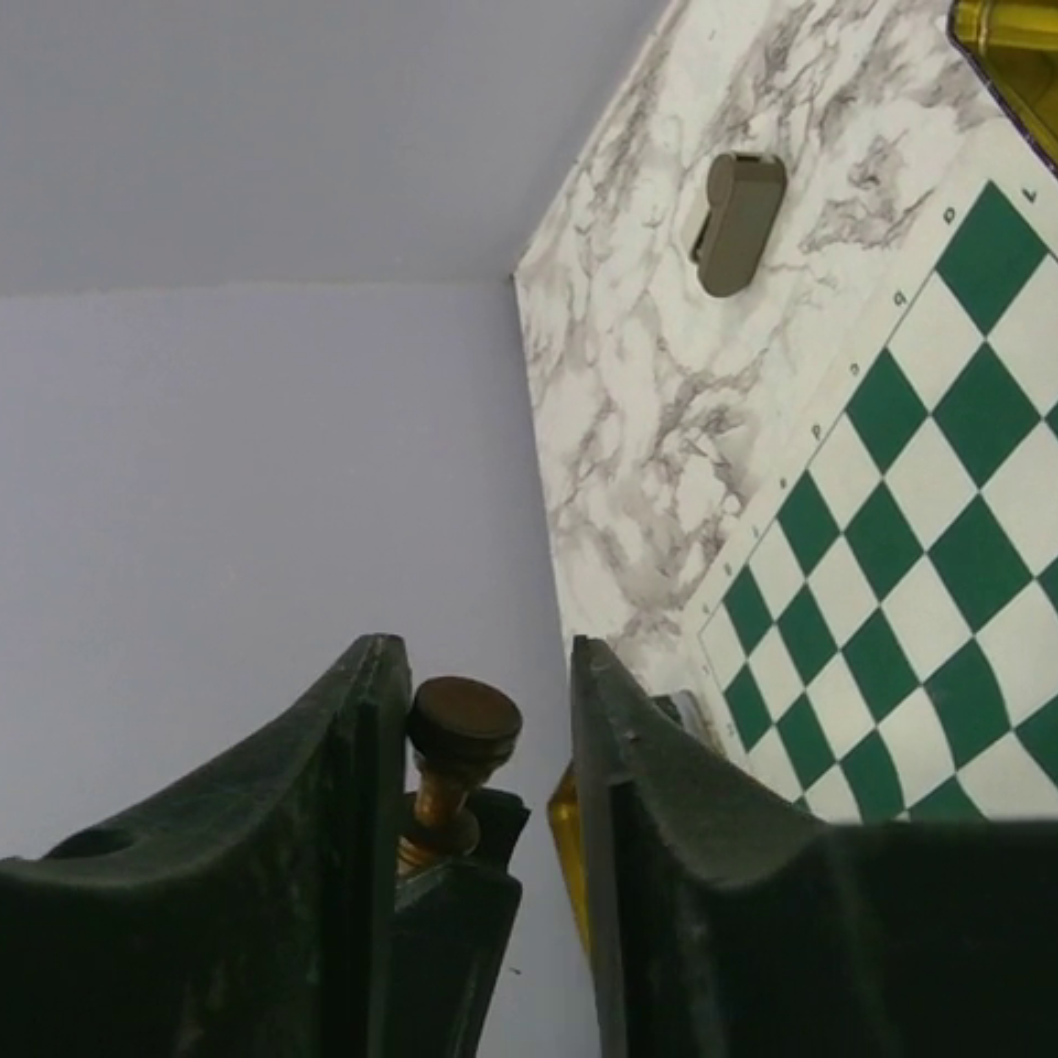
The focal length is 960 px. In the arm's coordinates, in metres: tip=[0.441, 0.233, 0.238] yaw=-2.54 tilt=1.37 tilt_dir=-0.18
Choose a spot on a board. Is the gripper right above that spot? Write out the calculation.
Board: at (1052, 607)
Where the gripper would land: (489, 656)
Offset right in the picture ≈ -0.105 m (measured parallel to the ground, though from here the point appears right of the landing spot)
Offset up in the picture ≈ -0.024 m (measured parallel to the ground, though from here the point appears above the landing spot)
Picture right, in the arm's axes = (cos(yaw), sin(yaw)) = (cos(-2.54), sin(-2.54)) = (-0.824, -0.566)
Picture up, in the arm's axes = (-sin(yaw), cos(yaw)) = (0.566, -0.824)
Move = offset right * picture right + offset up * picture up = -0.105 * (-0.824, -0.566) + (-0.024) * (0.566, -0.824) = (0.073, 0.079) m
Goal = tip + move = (0.441, 0.233) + (0.073, 0.079) = (0.514, 0.312) m
Distance to move = sqrt(0.073^2 + 0.079^2) = 0.108 m
Lined up (within 0.02 m)? 0.108 >= 0.02, so no
